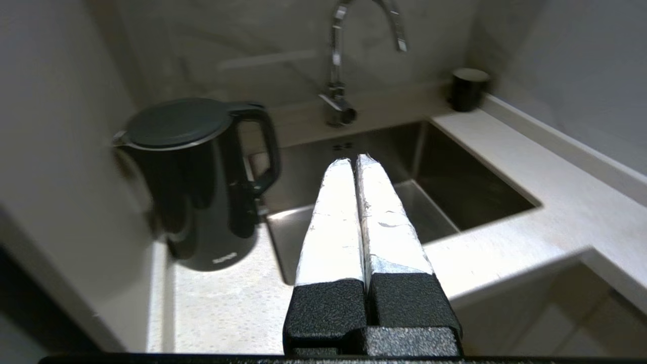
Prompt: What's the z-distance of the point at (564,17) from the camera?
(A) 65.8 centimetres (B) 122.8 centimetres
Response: (A)

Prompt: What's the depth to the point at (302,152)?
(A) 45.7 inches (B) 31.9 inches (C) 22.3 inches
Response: (B)

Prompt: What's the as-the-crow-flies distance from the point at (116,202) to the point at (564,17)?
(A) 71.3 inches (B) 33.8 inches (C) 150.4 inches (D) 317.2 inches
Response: (B)

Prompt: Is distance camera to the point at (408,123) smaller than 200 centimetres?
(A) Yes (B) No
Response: (A)

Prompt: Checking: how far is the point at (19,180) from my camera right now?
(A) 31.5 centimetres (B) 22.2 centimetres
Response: (B)

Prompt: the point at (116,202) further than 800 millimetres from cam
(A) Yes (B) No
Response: (B)

